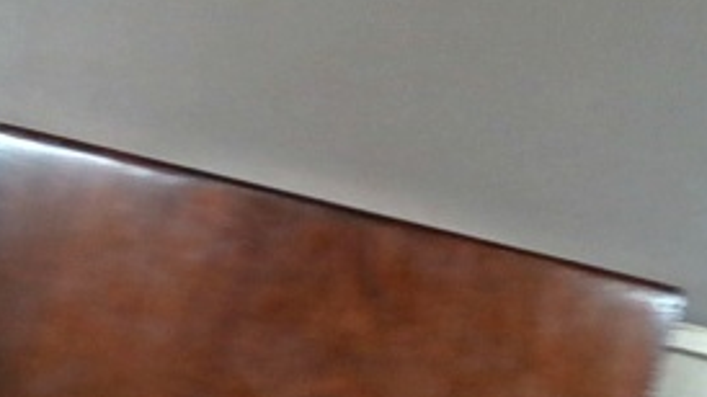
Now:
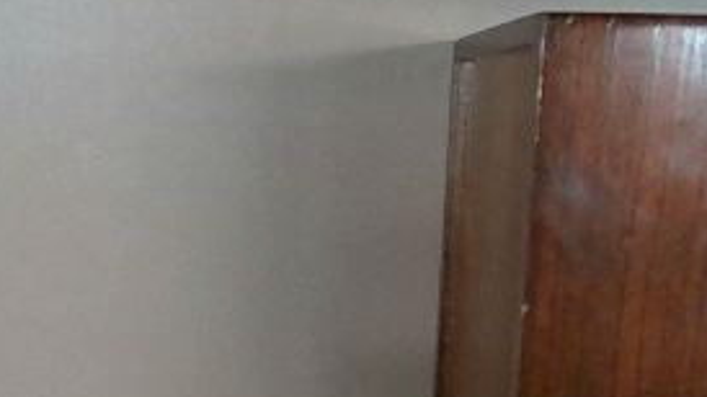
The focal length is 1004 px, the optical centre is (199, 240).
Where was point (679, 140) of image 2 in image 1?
[91, 271]
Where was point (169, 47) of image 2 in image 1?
out of view
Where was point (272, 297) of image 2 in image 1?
out of view
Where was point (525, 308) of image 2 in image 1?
out of view
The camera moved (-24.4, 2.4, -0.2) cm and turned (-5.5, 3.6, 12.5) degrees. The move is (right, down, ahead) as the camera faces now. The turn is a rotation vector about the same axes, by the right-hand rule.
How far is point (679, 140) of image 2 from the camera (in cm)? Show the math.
Match in image 1: (91, 271)
Lens distortion: small
With the camera's turn undone = (91, 271) rotated by (5.5, -3.6, -12.5) degrees = (26, 205)
Parallax in x = 26 - 679 = -653 px
Pixels from centre = 26 - 199 = -173 px
Depth = (focal length × move right - pixels from centre × move ahead) / parallax = (1004 × (-24.4) - (-173) × (-0.2)) / (-653) = (-24497.6 - 34.6) / (-653) = -24532.2 / (-653) = 37.6 cm
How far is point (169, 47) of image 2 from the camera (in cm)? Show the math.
Match in image 1: out of view, so can't triangulate
Depth by eye ≈ 59.6 cm
